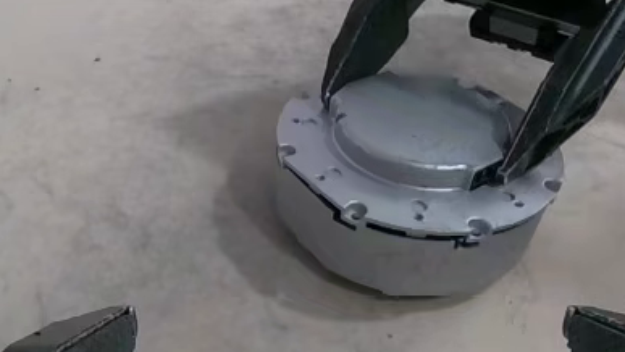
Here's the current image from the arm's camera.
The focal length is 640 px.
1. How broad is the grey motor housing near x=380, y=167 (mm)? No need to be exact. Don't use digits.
Eighty-eight millimetres
